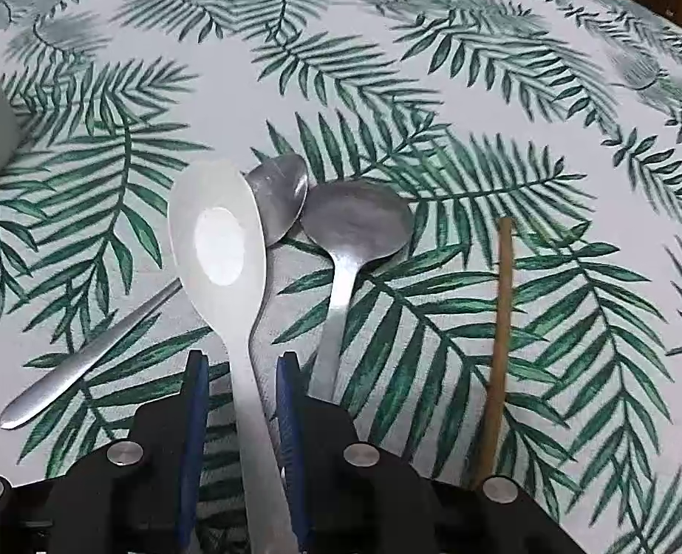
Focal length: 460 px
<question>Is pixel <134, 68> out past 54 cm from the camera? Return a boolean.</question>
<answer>false</answer>
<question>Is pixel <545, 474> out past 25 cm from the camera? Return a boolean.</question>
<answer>false</answer>
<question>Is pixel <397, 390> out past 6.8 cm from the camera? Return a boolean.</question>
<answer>true</answer>
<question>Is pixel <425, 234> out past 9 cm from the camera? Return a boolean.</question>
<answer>true</answer>
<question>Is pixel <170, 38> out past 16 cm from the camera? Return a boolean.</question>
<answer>true</answer>
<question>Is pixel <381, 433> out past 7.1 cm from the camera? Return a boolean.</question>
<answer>true</answer>
